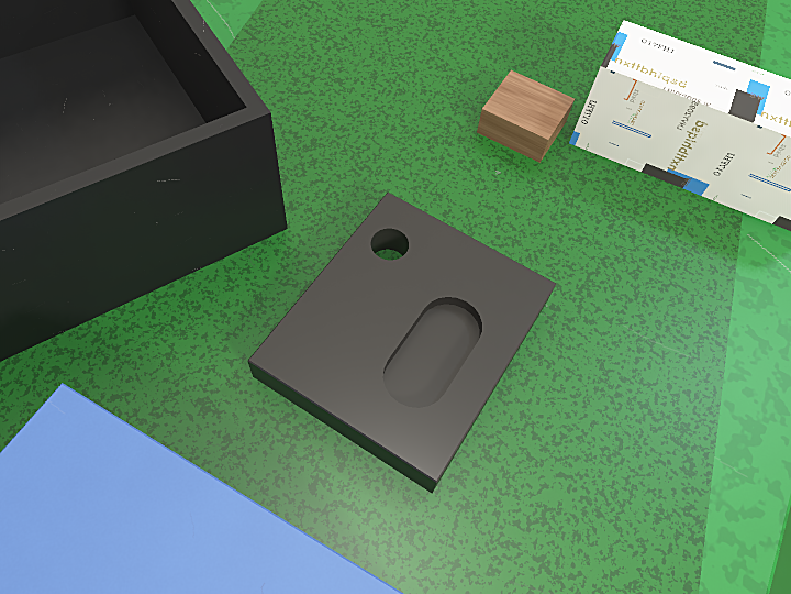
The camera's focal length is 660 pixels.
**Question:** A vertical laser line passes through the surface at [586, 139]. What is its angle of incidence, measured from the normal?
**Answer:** About 90°

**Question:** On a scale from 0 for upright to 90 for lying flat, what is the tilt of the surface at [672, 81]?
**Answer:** About 90°

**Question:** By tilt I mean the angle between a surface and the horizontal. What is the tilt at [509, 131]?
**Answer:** About 90°

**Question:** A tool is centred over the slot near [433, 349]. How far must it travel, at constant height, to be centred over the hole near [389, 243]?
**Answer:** About 5 cm

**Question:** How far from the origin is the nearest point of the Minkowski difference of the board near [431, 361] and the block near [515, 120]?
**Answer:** About 7 cm

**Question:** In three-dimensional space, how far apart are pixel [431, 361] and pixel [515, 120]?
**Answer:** About 13 cm

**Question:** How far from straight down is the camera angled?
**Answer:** About 30°

